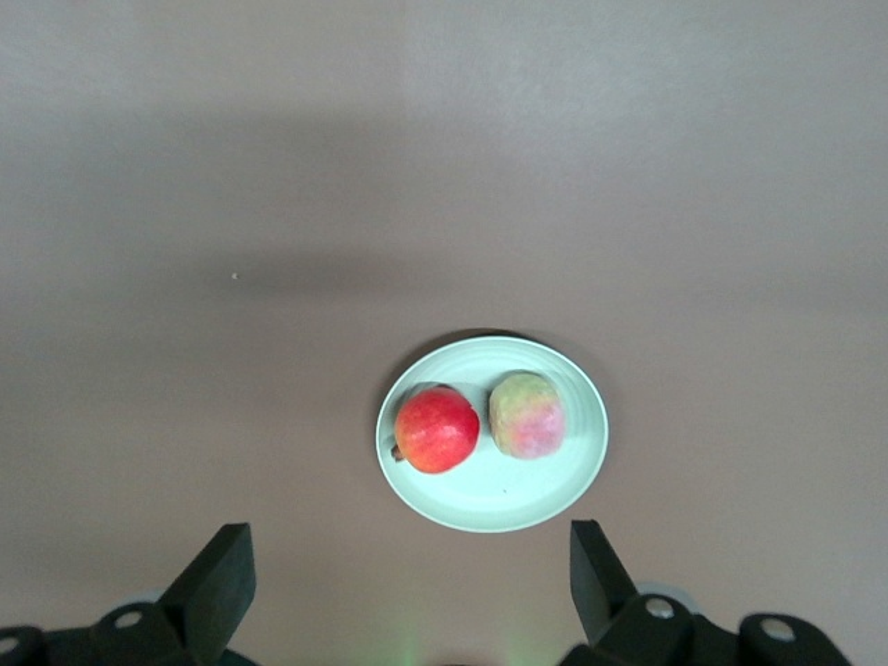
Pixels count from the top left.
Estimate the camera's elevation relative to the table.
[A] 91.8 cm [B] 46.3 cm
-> B
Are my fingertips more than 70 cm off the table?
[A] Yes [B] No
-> B
